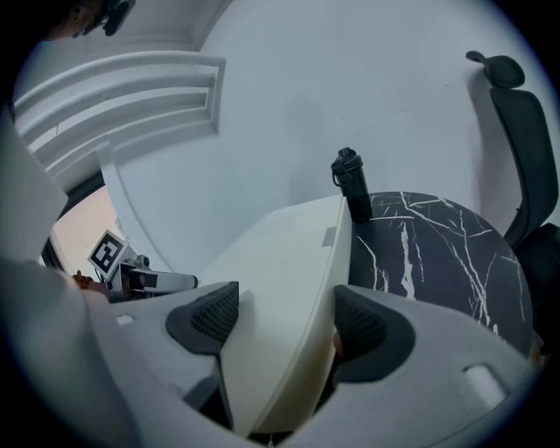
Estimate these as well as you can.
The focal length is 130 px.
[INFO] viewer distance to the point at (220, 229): 113 cm.
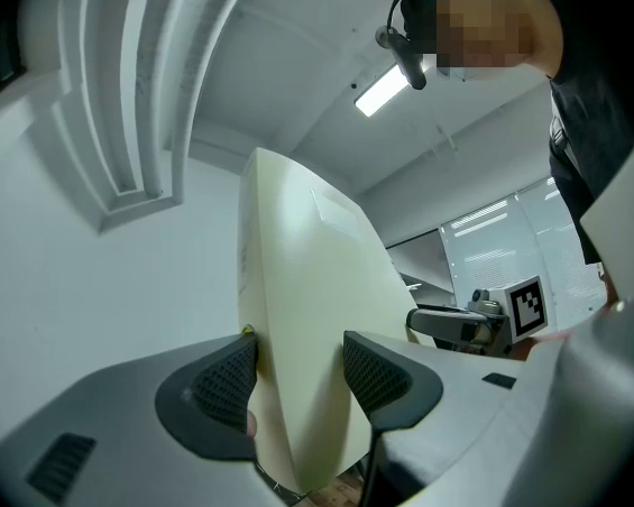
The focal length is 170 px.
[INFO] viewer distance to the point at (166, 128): 109 cm.
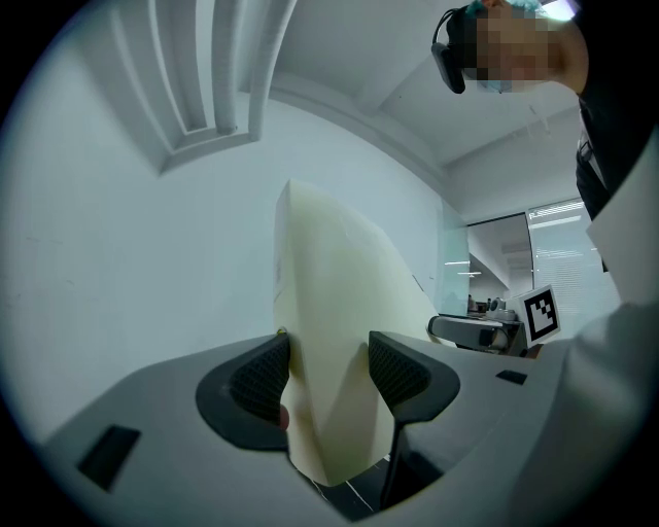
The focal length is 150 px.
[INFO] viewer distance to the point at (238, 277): 80 cm.
